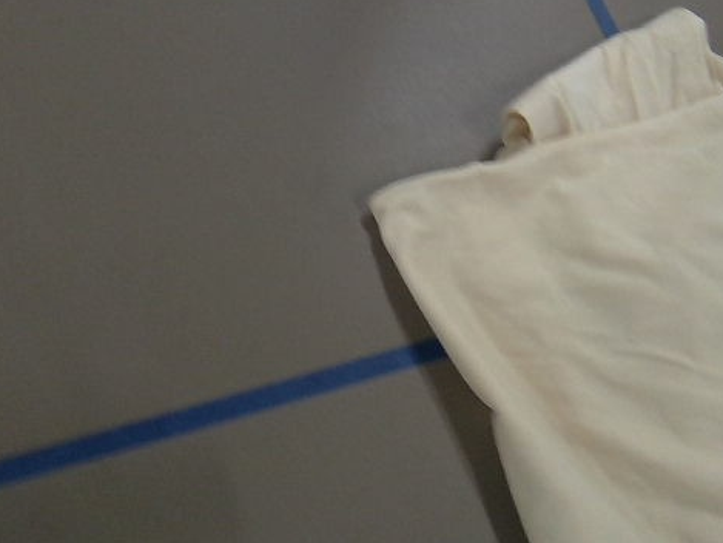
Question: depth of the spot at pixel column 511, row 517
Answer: Somewhere near 27.8cm.

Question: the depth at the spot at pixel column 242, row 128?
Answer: Looks like 32.2cm.

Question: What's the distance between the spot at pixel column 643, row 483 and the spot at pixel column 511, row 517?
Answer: Somewhere around 5.4cm.

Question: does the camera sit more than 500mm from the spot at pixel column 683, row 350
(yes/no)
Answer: no

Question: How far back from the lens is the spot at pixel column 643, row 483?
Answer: Its depth is about 27.9cm.

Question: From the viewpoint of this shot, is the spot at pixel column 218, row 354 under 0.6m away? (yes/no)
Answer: yes

